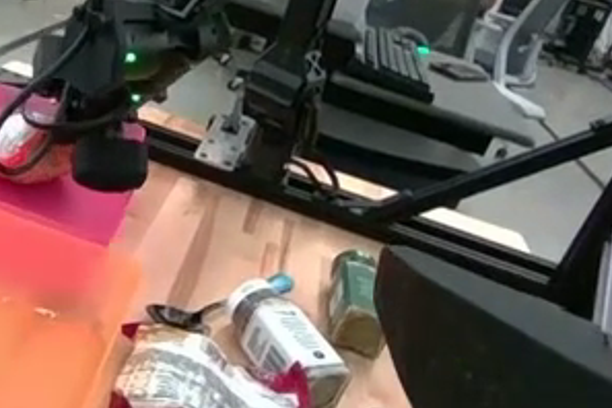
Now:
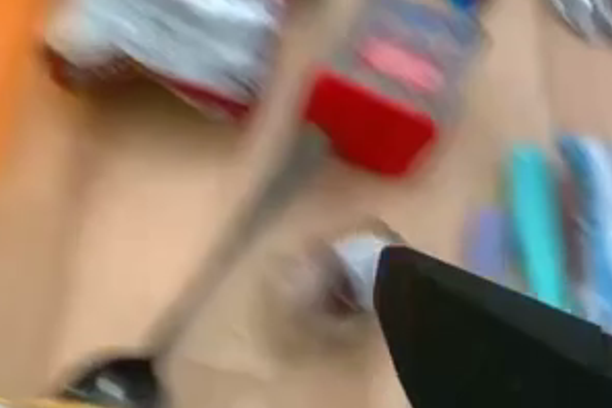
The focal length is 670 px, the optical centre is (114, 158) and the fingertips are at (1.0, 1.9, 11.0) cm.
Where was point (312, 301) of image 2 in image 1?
out of view
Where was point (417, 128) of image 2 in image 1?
out of view
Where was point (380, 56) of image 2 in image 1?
out of view
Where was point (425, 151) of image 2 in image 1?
out of view
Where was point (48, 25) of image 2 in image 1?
[117, 376]
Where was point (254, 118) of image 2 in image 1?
out of view
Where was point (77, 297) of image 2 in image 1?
out of view
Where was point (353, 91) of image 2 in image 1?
out of view
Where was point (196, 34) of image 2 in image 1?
out of view
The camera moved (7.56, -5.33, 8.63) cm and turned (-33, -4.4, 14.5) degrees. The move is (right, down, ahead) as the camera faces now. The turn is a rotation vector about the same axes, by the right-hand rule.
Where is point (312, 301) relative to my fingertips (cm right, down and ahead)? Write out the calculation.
Same point in image 1: out of view, so can't triangulate
Depth by eye ≈ 26.9 cm
Right of the camera = (x - centre x) × depth / focal length = (312 - 114) × 26.9 / 670 = 7.9 cm
Down from the camera = (y - centre y) × depth / focal length = (301 - 158) × 26.9 / 670 = 5.7 cm
From the fingertips = (right, down, depth) - fingertips = (7.9, 5.7, 26.9) - (1.0, 1.9, 11.0) = (6.9, 3.8, 15.9) cm
Between the fingers? no
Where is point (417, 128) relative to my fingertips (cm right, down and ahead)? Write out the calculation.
Same point in image 1: out of view, so can't triangulate
Depth by eye ≈ 30.3 cm
Right of the camera = (x - centre x) × depth / focal length = (417 - 114) × 30.3 / 670 = 13.7 cm
Down from the camera = (y - centre y) × depth / focal length = (128 - 158) × 30.3 / 670 = -1.4 cm
From the fingertips = (right, down, depth) - fingertips = (13.7, -1.4, 30.3) - (1.0, 1.9, 11.0) = (12.7, -3.3, 19.3) cm
Between the fingers? no
